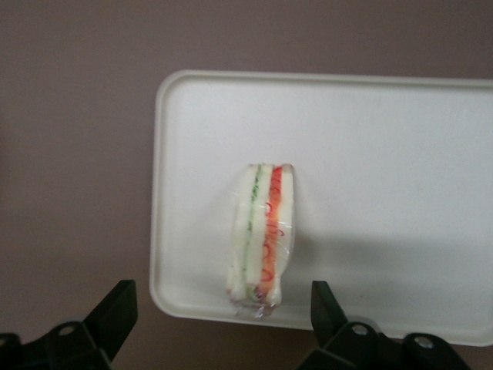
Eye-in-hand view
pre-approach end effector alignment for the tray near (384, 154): 15.3 cm right / 6.3 cm up.
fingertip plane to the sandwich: 8.5 cm.
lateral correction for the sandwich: 2.4 cm right.
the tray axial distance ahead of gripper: 15.4 cm.
